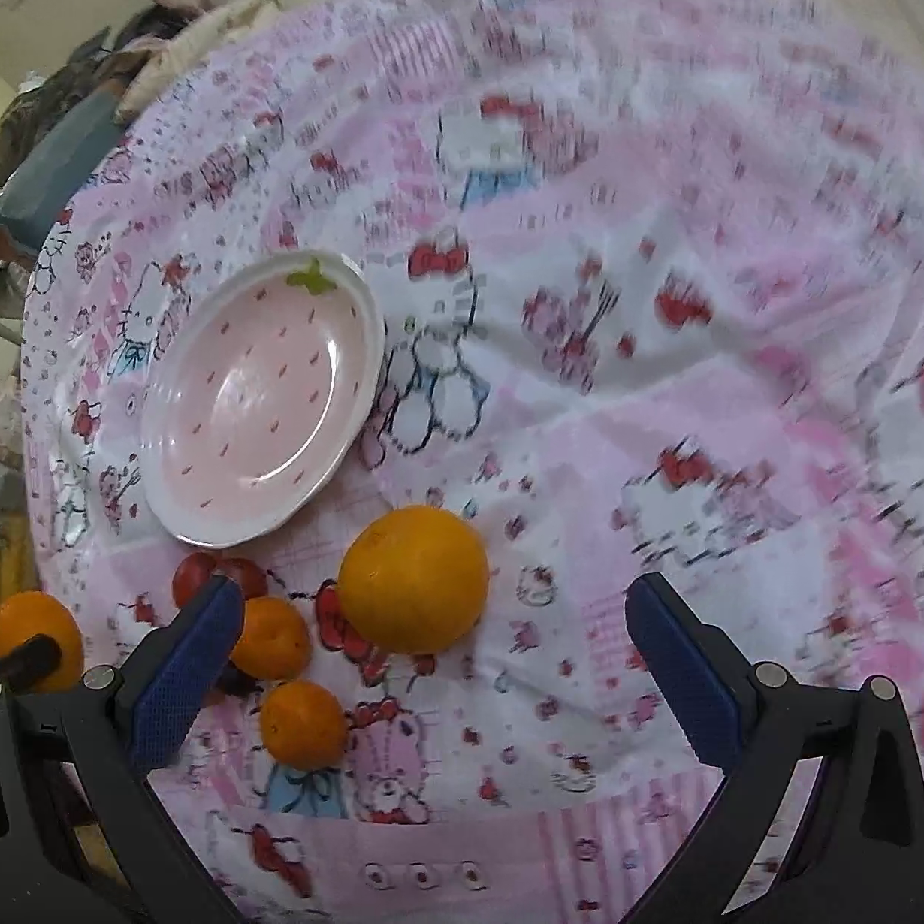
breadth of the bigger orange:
6 centimeters
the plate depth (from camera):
28 centimeters
